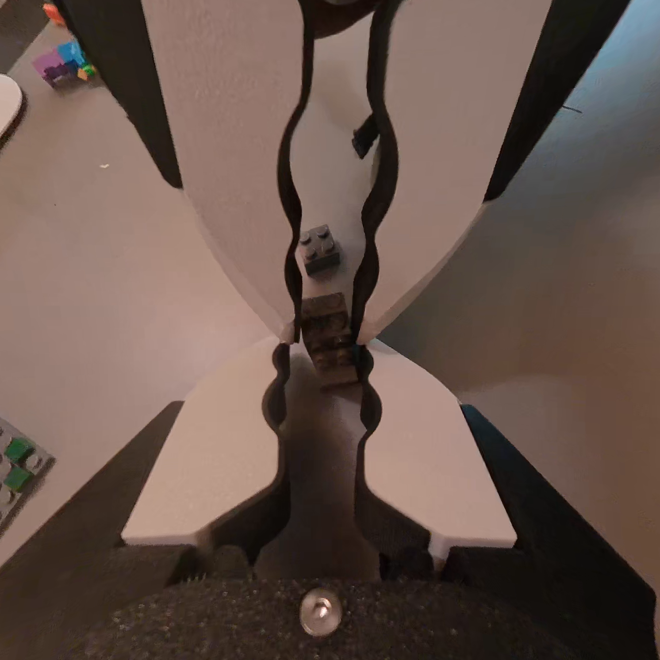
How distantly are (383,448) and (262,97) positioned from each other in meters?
0.07

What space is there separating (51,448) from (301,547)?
0.11 metres

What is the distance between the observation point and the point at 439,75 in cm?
7.0

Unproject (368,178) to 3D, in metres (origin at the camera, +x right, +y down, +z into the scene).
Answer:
(0.019, -0.073, 0.185)

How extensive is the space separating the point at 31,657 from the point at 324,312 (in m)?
0.10

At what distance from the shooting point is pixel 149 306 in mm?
168

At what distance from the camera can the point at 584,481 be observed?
0.12 metres

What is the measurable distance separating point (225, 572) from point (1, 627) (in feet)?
0.10

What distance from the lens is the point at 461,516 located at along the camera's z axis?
0.06 meters

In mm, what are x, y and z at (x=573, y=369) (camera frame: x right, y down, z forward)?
(94, 17, 138)

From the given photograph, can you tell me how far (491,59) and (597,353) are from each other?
0.12 meters

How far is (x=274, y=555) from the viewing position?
0.12 m

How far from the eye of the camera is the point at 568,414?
0.433 feet

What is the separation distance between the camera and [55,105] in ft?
0.75

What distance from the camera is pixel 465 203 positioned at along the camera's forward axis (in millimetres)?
84

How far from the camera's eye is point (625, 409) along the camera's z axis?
5.14 inches

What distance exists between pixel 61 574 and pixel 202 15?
0.09 meters

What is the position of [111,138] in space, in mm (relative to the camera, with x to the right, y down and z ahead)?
(-123, -105, 213)
